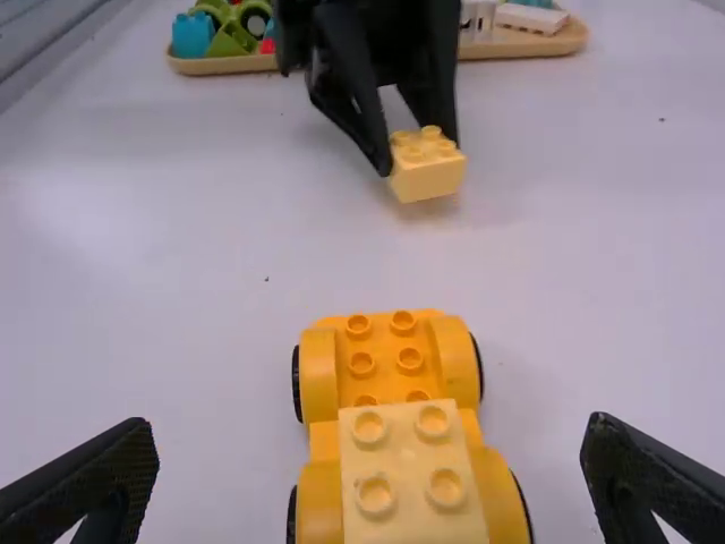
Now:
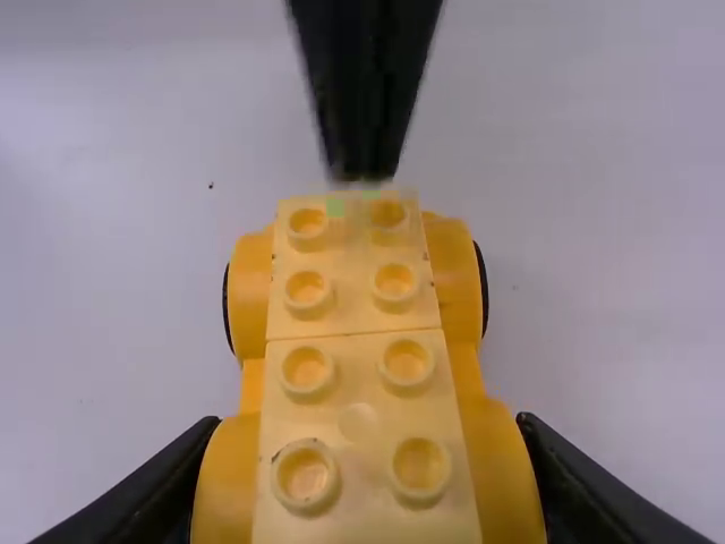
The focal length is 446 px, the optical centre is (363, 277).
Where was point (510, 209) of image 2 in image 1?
[498, 304]
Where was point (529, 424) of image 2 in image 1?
on the gripper
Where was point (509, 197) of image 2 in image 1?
[496, 295]
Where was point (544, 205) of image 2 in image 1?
[524, 301]
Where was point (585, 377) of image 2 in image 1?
[559, 436]
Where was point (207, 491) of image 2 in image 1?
[304, 511]
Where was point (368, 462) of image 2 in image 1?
[413, 487]
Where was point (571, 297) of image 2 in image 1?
[547, 374]
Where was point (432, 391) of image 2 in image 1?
[451, 441]
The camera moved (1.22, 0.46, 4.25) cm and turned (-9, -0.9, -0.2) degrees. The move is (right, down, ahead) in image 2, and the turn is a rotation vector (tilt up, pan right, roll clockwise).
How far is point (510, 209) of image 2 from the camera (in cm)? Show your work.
Same point in image 1: (498, 304)
Lens distortion: small
Corrected for the turn = (498, 304) rotated by (9, 0.9, 0.2) degrees = (506, 234)
Shift in y = 234 - 209 = 25 px
Pixels from centre = 234 - 277 = -43 px
Depth = (focal length · move down - pixels from centre · move ahead) / shift = (446 · 0.46 - (-43) · 4.25) / 25 = (205.16 - (-182.75)) / 25 = 387.91 / 25 = 15.5 cm
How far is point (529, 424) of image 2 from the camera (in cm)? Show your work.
Same point in image 1: it moves with the camera, so can't triangulate
Depth by eye ≈ 8.4 cm
